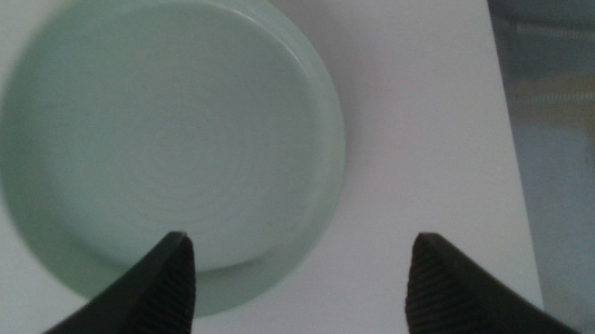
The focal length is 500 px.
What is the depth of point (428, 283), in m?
0.11
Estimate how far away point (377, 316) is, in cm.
28.9
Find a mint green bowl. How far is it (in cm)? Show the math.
Position in the image: (171, 121)
Opposite edges: (2, 110), (342, 170)
Size in the image = sqrt((342 - 2)^2 + (170 - 110)^2) = 345 px
Physical size: about 18.5 cm
Depth = focal length * physical size / size in the image = 500 * 18.5 / 345 = 26.8 cm
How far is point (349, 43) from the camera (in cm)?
27.3
